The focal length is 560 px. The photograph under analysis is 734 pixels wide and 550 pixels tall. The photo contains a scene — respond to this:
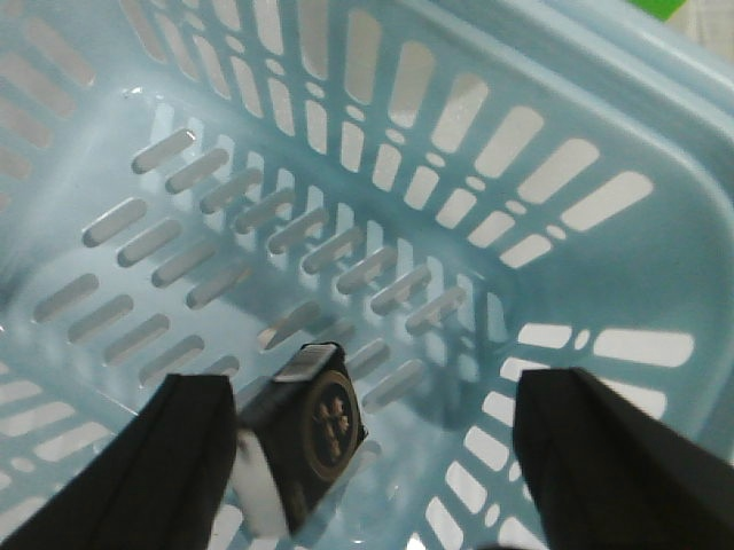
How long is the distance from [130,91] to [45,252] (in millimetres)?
99

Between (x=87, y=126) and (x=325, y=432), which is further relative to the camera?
(x=87, y=126)

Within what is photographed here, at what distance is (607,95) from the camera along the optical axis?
6.01 inches

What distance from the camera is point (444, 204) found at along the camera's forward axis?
27.0 centimetres

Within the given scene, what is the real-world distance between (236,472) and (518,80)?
5.27 inches

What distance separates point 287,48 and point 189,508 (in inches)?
6.99

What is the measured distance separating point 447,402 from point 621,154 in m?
0.18

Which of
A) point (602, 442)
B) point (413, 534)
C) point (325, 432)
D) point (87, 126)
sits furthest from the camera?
point (87, 126)

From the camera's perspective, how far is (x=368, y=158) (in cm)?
26.9

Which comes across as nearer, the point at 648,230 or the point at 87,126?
the point at 648,230

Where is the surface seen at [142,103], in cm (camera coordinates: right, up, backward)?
(-12.3, 8.8, -31.8)

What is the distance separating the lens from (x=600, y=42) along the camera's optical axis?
14.1 cm

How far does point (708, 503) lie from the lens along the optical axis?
69 millimetres

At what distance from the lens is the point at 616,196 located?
0.607 feet

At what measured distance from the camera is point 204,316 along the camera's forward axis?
304mm

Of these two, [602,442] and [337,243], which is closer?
[602,442]

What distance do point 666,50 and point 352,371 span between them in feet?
0.70

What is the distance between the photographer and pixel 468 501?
23.9 cm

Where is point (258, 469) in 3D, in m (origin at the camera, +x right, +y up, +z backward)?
(-0.028, -0.055, -0.150)

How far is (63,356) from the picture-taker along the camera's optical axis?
0.978 feet

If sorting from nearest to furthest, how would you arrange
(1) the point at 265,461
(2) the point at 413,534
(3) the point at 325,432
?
(1) the point at 265,461 < (3) the point at 325,432 < (2) the point at 413,534

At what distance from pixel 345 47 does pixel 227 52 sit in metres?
0.08

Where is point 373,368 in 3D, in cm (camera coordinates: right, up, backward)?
(0.5, -5.8, -30.4)
